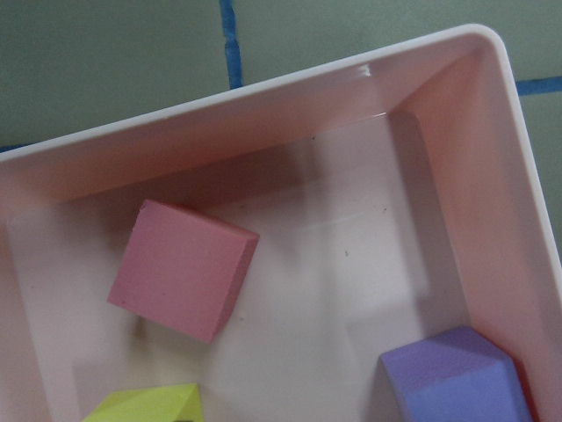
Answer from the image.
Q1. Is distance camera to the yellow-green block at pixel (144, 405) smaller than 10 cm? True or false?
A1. False

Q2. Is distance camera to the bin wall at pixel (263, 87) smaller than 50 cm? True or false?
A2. True

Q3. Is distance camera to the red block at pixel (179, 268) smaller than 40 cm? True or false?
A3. True

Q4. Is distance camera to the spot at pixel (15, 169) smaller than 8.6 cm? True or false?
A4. False

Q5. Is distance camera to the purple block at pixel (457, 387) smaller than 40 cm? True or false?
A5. True

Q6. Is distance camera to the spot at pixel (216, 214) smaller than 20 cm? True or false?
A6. False

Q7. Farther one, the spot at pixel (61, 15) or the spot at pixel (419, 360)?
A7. The spot at pixel (61, 15)

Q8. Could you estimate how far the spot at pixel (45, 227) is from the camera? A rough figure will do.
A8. ~29 cm

